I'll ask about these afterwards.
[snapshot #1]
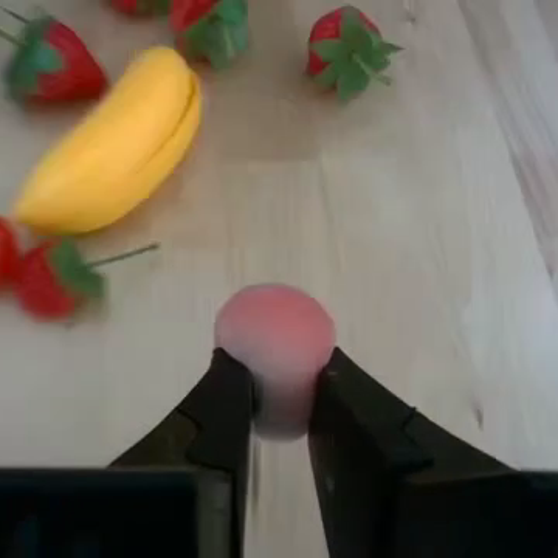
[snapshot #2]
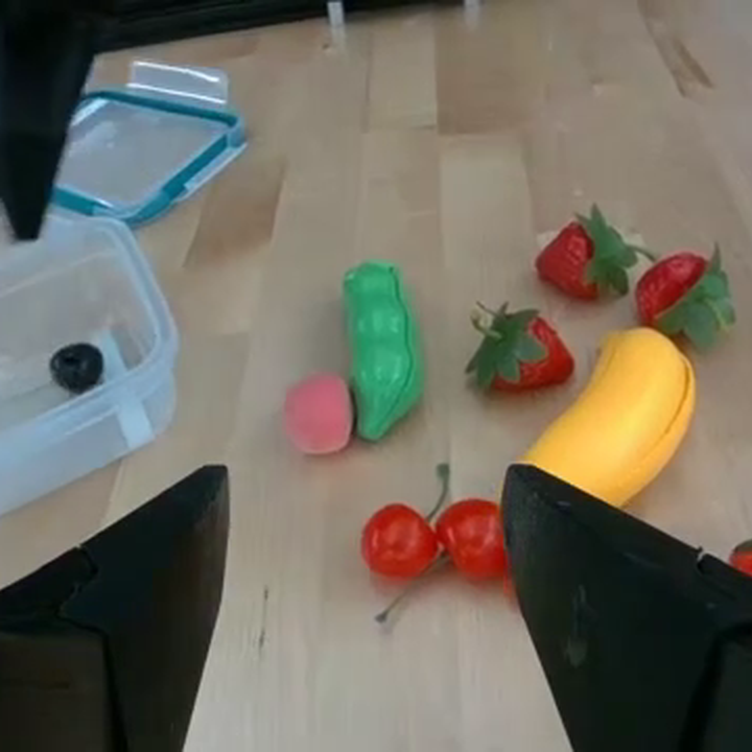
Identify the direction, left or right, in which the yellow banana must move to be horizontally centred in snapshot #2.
Left.
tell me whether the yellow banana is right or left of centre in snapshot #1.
Left.
